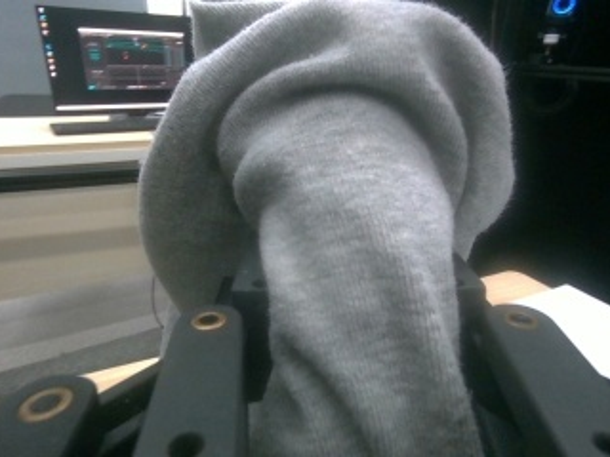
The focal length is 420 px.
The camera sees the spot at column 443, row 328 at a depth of 7.1 cm.
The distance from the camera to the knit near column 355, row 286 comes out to 7.3 cm.
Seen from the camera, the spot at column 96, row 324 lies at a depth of 151.8 cm.
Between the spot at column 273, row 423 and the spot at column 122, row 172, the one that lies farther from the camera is the spot at column 122, row 172.
